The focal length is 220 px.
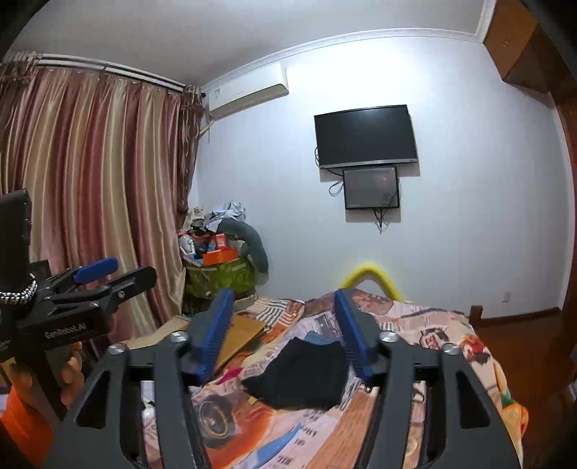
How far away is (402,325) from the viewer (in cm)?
68.0

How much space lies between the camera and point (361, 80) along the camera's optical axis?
134.8cm

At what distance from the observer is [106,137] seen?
3.877 feet

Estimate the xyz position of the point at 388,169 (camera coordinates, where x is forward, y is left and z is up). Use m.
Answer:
(1.347, -0.731, 0.482)

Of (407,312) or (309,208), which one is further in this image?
(309,208)

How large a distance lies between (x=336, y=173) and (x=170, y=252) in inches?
58.43

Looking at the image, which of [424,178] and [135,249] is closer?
[424,178]

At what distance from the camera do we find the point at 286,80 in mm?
1573

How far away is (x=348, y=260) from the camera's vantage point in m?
1.648

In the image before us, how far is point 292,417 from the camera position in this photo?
0.394m

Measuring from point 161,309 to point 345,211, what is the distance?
1638 millimetres

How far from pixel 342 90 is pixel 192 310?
7.649 feet

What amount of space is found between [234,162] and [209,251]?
897 millimetres

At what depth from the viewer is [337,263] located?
5.539ft

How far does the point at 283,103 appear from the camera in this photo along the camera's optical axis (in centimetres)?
167.8

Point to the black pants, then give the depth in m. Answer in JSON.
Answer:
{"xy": [303, 375], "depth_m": 0.506}

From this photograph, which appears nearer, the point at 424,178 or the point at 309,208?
the point at 424,178

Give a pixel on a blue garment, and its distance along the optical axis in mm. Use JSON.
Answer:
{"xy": [317, 337], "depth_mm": 711}

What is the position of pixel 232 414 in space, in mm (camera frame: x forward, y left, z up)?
(412, 122, -429)
